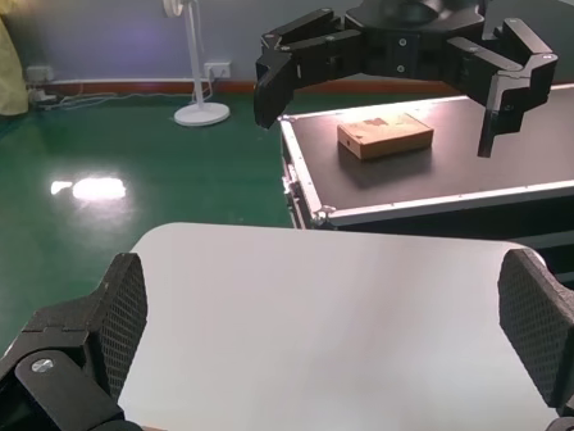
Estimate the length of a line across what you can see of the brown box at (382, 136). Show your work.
Physical size ≈ 25.9 cm
Edge pixels: (340, 144), (430, 127)
Size in pixels = √((430 - 340)² + (144 - 127)²) = 92 px
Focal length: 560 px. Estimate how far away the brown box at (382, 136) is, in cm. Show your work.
Distance from the camera = focal length · physical size / size in pixels = 560 · 25.9 / 92 = 157.7 cm
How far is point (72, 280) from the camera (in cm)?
214.3
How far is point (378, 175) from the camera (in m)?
1.457
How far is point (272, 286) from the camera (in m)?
0.742
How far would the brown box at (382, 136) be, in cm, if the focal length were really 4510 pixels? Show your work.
Distance from the camera = focal length · physical size / size in pixels = 4510 · 25.9 / 92 = 1269.7 cm
